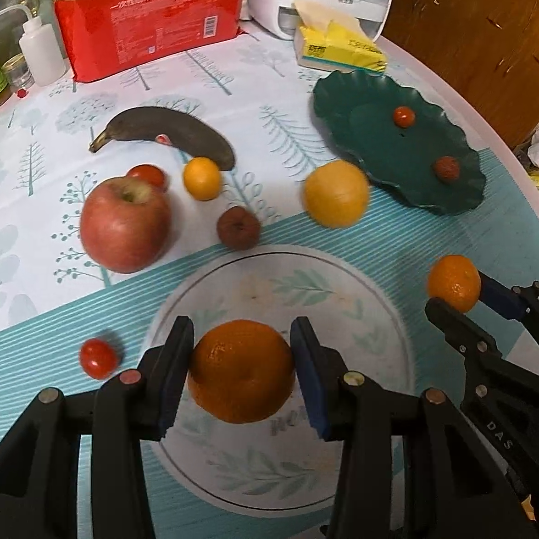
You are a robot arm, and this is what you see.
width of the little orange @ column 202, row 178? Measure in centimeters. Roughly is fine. ~3 centimeters
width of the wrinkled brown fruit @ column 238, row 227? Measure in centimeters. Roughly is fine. ~3 centimeters
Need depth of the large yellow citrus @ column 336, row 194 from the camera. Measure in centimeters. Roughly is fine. ~19 centimeters
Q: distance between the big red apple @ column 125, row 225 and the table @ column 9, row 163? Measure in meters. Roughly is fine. ~0.25 meters
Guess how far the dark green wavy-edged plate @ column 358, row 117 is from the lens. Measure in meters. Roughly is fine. ~0.29 meters
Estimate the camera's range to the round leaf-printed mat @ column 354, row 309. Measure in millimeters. ~195 millimeters
